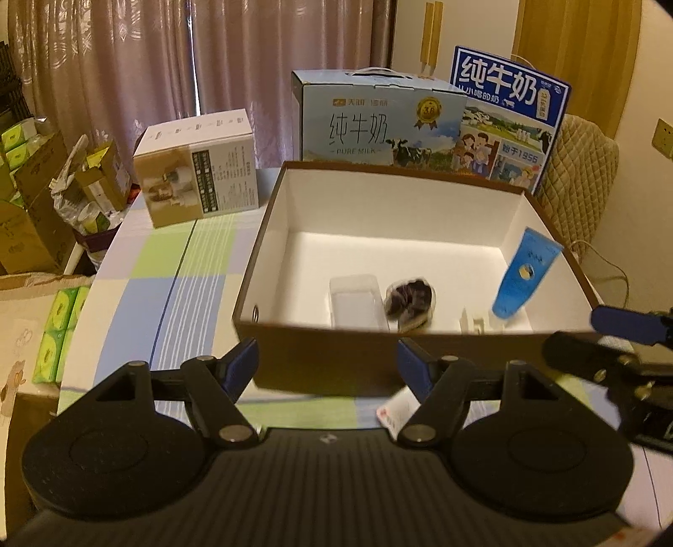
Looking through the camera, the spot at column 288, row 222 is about 441 mm away.
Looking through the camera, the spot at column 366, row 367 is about 237 mm away.
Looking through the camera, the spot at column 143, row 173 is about 380 mm away.
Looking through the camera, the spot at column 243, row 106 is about 1215 mm away.
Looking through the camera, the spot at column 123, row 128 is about 1142 mm away.
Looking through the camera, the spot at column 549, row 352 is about 123 mm away.
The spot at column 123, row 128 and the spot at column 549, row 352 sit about 1640 mm from each other.
